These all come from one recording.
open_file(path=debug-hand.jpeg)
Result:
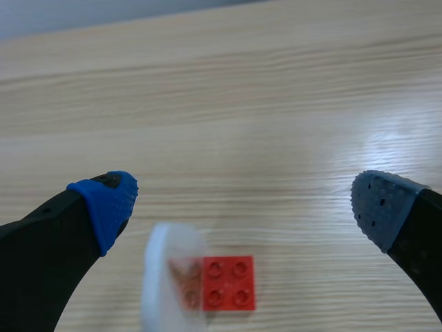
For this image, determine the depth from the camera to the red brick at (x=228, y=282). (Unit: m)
Estimated at 0.174 m.
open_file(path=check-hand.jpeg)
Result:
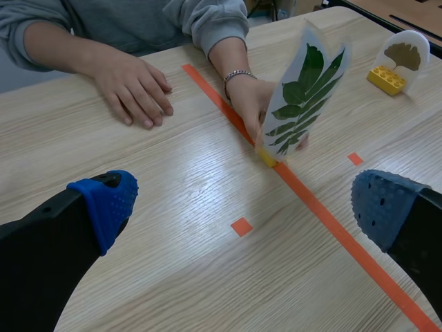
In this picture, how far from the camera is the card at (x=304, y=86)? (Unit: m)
0.255 m from the camera.
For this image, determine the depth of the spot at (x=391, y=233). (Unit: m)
That's 0.088 m.
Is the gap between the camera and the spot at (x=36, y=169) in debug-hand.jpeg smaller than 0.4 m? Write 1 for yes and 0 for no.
1
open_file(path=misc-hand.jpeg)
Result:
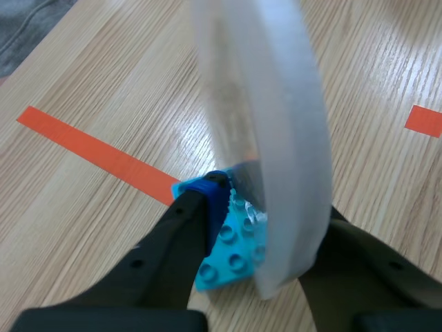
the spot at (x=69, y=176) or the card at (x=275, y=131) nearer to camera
I'd say the card at (x=275, y=131).
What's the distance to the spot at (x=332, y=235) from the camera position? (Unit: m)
Looks like 0.084 m.
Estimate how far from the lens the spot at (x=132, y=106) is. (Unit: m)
Maybe 0.235 m.
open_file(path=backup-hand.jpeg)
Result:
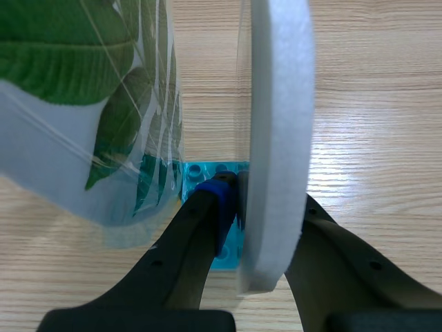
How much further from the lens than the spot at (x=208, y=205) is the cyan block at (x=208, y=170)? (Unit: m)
Looks like 0.076 m.
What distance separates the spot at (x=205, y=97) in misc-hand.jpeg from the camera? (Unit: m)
It's roughly 0.220 m from the lens.
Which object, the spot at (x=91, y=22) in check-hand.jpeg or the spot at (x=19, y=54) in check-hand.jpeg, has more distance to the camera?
The spot at (x=91, y=22) in check-hand.jpeg.
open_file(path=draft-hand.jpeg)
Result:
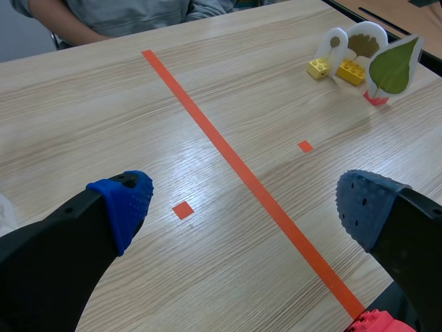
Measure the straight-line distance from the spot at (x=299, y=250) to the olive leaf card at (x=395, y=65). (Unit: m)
It's about 0.336 m.
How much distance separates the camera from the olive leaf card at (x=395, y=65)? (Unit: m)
It's 0.428 m away.
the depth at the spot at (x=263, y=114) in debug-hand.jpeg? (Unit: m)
About 0.233 m.
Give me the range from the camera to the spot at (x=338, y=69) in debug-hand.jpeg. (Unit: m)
Close to 0.237 m.
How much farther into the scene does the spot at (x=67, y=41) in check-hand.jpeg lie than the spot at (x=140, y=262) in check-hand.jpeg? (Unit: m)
Roughly 0.146 m farther from the camera.
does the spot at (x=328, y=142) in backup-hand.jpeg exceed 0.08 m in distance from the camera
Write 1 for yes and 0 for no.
1
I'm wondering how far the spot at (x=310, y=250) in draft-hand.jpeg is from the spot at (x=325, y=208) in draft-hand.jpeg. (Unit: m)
Somewhere around 0.065 m.
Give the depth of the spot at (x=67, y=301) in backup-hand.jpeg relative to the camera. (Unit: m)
Somewhere near 0.162 m.
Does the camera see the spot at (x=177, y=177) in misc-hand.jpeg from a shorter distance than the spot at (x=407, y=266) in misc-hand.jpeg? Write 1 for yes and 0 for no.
0
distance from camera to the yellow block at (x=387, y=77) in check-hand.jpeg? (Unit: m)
Maybe 0.500 m.
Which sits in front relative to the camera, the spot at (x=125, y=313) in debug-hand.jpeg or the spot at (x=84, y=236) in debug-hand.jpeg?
The spot at (x=84, y=236) in debug-hand.jpeg sits closer.
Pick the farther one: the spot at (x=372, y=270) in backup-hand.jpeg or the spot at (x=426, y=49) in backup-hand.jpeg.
Farther: the spot at (x=426, y=49) in backup-hand.jpeg
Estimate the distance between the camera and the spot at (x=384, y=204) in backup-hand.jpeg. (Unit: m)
About 0.177 m from the camera.
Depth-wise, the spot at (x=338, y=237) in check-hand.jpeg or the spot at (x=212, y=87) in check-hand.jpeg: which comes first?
The spot at (x=338, y=237) in check-hand.jpeg is in front.
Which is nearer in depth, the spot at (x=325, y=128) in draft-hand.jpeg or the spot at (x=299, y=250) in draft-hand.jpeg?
The spot at (x=299, y=250) in draft-hand.jpeg is closer to the camera.
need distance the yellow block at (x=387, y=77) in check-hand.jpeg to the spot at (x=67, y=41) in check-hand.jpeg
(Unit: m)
Looks like 0.564 m.
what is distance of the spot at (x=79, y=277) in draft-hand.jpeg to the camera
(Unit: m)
0.080 m, roughly.
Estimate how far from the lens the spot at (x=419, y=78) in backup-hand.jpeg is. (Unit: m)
I'd estimate 0.215 m.
